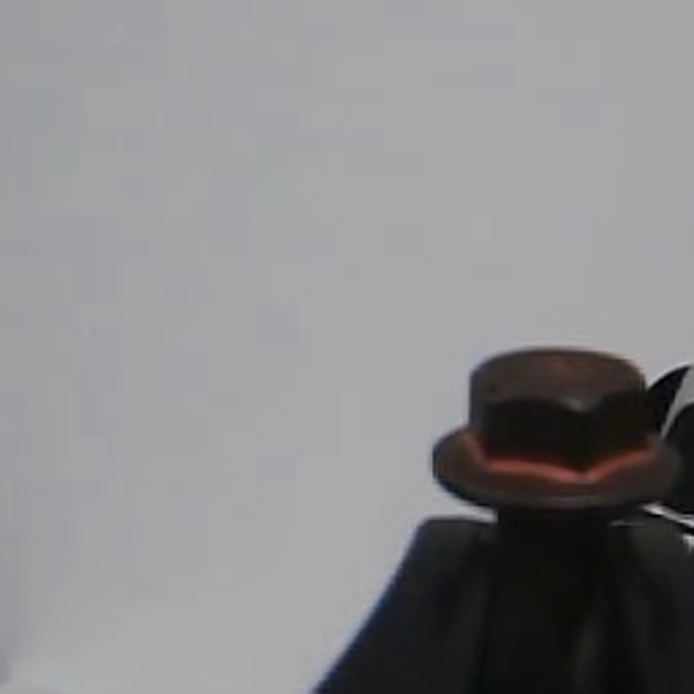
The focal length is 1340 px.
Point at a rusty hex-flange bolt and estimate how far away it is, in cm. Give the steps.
Position in the image: (559, 434)
Opposite edges: (458, 430), (651, 430)
Span in the image = 651 − 458 = 193 px
Actual span ≈ 1.6 cm
Depth = focal length × actual span / span in the image = 1340 × 1.6 / 193 = 11.1 cm
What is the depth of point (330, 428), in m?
0.719
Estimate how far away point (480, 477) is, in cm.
10.8
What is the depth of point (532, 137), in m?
0.645
